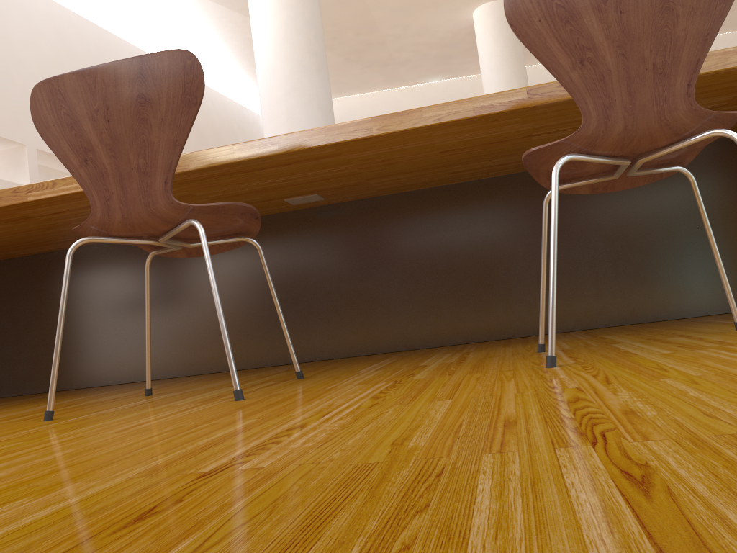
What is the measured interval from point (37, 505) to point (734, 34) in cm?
852

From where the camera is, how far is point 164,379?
2.38 meters

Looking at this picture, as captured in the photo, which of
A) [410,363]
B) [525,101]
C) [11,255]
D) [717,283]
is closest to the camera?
[525,101]

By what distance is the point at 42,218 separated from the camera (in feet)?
6.47

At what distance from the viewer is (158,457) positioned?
66 cm

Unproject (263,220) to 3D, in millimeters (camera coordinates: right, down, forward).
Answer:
(-392, -208, 2375)

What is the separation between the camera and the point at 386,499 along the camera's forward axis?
0.40 m

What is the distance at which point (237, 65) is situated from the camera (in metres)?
6.88

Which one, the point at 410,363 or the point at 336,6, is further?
the point at 336,6

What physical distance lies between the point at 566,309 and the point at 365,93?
6.48 metres

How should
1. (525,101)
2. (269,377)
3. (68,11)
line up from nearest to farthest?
(525,101) < (269,377) < (68,11)

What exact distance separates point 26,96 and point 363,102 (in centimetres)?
472

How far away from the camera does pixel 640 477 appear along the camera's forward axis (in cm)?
38

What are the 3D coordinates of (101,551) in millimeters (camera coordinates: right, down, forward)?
(-153, 157, 364)

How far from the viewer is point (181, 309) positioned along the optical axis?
2.43 m

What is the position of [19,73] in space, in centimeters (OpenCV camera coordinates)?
(-217, -126, 397)

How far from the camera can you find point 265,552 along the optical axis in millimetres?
328

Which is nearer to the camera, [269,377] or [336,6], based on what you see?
[269,377]

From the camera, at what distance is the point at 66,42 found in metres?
4.48

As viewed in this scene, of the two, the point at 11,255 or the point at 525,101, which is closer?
the point at 525,101

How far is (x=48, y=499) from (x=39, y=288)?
2.31 meters

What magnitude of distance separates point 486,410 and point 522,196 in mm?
1585

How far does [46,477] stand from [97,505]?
7.5 inches
